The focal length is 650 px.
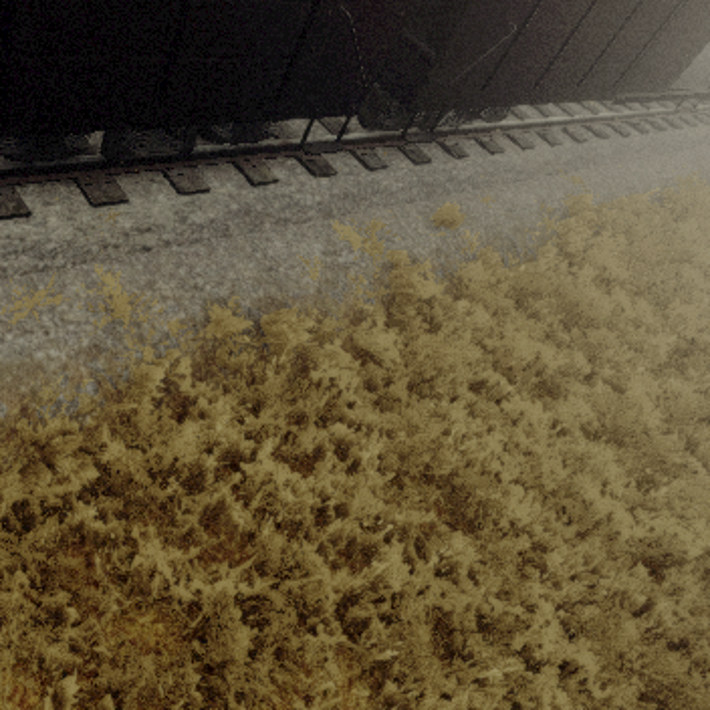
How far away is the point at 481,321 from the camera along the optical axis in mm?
8193

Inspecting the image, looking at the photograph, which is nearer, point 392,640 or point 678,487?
point 392,640

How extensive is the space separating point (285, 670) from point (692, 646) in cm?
402

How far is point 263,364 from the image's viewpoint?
6.05 m

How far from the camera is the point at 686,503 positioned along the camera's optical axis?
7624 millimetres

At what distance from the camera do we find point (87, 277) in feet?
18.3

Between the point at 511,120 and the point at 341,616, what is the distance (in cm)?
1029

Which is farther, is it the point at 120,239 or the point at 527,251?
the point at 527,251

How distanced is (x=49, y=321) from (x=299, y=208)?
3.56 m

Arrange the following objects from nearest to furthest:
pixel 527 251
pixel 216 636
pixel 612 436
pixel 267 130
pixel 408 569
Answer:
pixel 216 636
pixel 408 569
pixel 267 130
pixel 612 436
pixel 527 251

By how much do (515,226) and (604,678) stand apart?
20.8 ft

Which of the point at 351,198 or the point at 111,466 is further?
the point at 351,198

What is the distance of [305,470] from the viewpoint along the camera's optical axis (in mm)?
6019

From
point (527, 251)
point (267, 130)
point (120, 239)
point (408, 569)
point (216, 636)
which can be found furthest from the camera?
point (527, 251)

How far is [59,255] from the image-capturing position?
5494 millimetres

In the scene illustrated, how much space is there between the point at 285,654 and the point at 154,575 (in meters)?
1.15

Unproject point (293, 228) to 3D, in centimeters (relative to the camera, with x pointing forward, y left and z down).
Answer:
(751, 76, -149)

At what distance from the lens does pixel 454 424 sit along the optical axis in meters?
6.93

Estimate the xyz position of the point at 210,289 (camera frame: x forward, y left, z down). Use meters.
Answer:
(6.22, 1.45, -0.65)

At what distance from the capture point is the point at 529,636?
552 centimetres

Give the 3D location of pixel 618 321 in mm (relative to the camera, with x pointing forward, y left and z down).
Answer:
(9978, -3641, -497)

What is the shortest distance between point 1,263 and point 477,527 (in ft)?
16.0

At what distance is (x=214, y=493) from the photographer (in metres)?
4.95
